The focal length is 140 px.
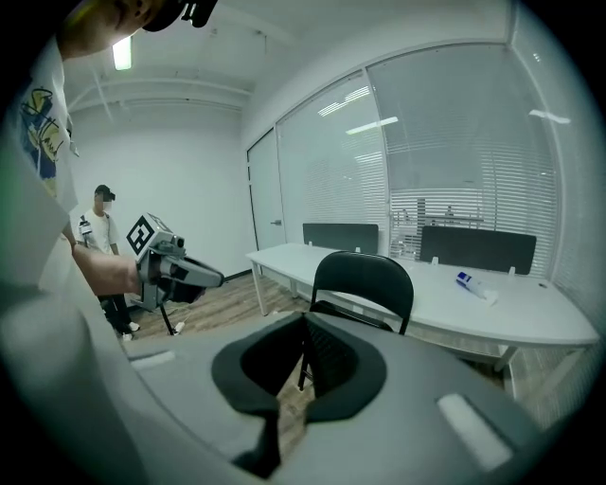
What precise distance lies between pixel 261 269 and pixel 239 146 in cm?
247.5

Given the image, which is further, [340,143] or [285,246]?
[285,246]

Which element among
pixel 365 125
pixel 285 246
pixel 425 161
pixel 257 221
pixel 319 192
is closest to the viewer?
pixel 425 161

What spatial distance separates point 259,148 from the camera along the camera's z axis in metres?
1.96

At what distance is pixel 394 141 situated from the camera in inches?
30.51

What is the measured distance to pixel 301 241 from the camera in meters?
1.66

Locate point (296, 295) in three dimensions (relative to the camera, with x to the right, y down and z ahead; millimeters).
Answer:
(-93, 719, 1903)

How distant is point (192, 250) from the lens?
202.5cm

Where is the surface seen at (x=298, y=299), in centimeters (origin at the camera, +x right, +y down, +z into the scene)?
(-6.5, 76.3, 184.0)

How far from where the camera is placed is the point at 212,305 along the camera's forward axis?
1.73 meters

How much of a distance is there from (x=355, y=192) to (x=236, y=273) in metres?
2.51

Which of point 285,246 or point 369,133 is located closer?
point 369,133

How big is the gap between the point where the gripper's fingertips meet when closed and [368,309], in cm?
57.1

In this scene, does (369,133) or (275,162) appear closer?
(369,133)

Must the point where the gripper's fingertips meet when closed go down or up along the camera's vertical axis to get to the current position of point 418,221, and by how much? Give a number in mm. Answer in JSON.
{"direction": "up", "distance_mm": 199}

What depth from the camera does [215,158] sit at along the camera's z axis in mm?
2075

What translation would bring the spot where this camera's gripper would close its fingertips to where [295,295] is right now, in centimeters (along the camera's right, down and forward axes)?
(-9.9, 66.3, 179.0)

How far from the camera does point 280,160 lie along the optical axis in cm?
165.8

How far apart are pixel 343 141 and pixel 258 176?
5.051ft

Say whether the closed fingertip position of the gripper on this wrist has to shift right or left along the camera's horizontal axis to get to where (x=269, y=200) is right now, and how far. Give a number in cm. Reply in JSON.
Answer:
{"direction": "left", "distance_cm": 49.1}

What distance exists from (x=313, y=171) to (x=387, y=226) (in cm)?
87.6

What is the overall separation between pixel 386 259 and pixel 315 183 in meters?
1.10

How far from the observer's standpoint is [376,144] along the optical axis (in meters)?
0.87

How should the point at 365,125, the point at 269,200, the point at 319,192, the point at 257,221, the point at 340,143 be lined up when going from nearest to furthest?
1. the point at 365,125
2. the point at 340,143
3. the point at 319,192
4. the point at 269,200
5. the point at 257,221

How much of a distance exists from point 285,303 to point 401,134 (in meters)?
2.08

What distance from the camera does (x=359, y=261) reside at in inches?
21.59

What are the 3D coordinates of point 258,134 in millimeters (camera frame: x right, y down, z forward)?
(-727, -1731, 1898)
